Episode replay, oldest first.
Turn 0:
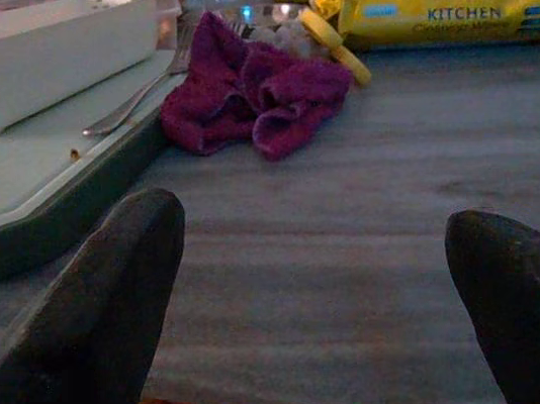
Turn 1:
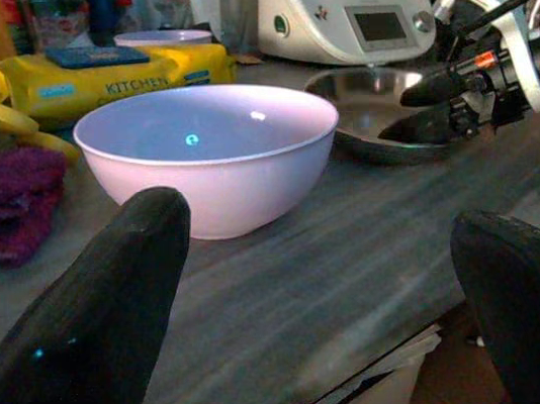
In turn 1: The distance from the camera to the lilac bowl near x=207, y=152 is 11 inches.
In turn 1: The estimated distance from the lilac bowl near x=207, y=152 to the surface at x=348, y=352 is 7 inches.
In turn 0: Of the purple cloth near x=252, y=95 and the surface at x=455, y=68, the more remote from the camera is the surface at x=455, y=68.
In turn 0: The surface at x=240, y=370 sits 5 inches from the camera.
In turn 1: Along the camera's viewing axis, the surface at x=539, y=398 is 3 inches out.
